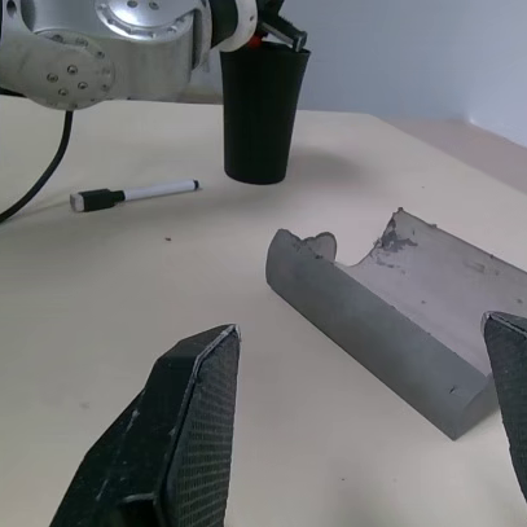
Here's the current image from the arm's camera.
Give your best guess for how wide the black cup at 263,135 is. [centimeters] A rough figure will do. My estimate is 7 centimeters.
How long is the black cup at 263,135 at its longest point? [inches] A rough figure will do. Best guess, 5 inches.
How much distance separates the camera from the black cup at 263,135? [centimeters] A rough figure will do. 45 centimeters from the camera.
